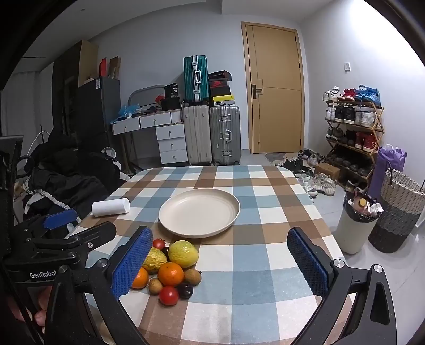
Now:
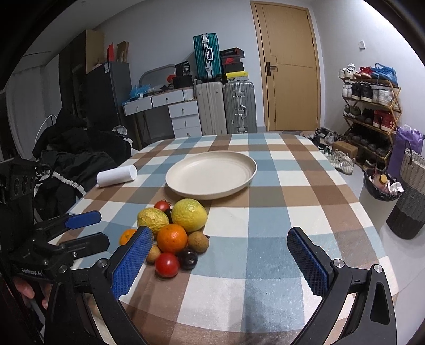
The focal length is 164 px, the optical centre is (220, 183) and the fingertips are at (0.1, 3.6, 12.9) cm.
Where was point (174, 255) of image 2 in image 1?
[174, 287]
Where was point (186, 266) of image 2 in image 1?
[184, 296]
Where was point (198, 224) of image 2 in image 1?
[191, 262]
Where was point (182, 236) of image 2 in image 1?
[180, 272]
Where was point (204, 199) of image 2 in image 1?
[195, 238]
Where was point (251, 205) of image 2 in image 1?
[235, 243]
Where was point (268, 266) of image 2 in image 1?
[249, 294]
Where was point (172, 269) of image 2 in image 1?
[173, 299]
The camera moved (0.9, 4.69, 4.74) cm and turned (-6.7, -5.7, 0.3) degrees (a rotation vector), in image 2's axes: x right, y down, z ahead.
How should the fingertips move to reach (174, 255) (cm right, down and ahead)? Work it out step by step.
Same point in image 1: (174, 287)
Lens distortion: too large to triangulate
Estimated depth ≈ 19.0 cm
Right of the camera ≈ -5.8 cm
Down from the camera ≈ 9.2 cm
From the fingertips = (right, down, depth) - fingertips = (-5.8, 9.2, 19.0) - (0.1, 3.6, 12.9) = (-5.9, 5.6, 6.1) cm
Between the fingers? no
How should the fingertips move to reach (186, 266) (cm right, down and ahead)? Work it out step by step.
Same point in image 1: (184, 296)
Lens distortion: too large to triangulate
Estimated depth ≈ 18.2 cm
Right of the camera ≈ -4.2 cm
Down from the camera ≈ 10.4 cm
From the fingertips = (right, down, depth) - fingertips = (-4.2, 10.4, 18.2) - (0.1, 3.6, 12.9) = (-4.3, 6.8, 5.3) cm
Between the fingers? no
